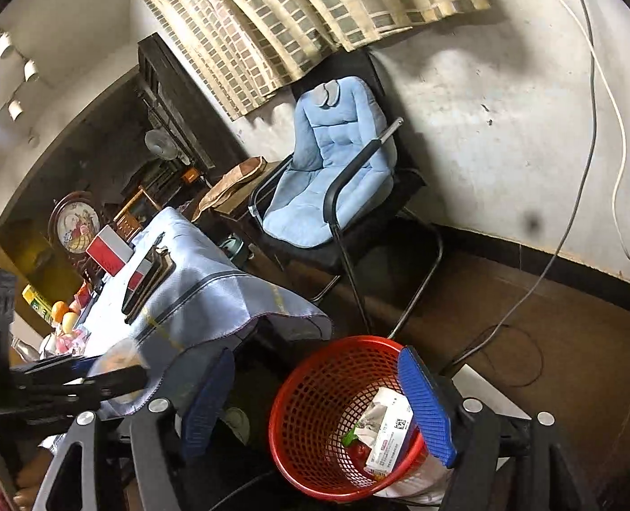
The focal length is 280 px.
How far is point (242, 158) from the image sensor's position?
181.6 centimetres

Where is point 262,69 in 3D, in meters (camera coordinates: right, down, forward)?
(-0.177, -0.635, 0.767)

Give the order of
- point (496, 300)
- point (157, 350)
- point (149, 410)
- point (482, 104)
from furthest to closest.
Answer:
1. point (496, 300)
2. point (482, 104)
3. point (157, 350)
4. point (149, 410)

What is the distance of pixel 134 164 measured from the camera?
335.3cm

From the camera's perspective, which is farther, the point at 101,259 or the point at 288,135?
the point at 288,135

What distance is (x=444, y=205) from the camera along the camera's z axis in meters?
0.85

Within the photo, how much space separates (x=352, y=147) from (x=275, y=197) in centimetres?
34.7

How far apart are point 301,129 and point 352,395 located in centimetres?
84.8

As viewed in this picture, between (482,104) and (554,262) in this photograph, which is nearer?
(482,104)

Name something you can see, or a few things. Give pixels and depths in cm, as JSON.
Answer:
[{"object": "blue tablecloth", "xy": [226, 297], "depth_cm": 25.8}, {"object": "white medicine carton", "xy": [387, 430], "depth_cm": 25.8}]

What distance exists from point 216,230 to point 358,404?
1486mm

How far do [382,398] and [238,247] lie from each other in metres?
1.46

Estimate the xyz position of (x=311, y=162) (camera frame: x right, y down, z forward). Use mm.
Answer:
(-14, -345, 981)

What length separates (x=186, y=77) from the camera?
1371 millimetres

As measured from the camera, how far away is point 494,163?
57.7 cm

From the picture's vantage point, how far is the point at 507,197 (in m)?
0.62

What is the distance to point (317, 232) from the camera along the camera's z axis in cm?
72.0

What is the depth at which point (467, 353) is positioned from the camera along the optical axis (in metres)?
0.67
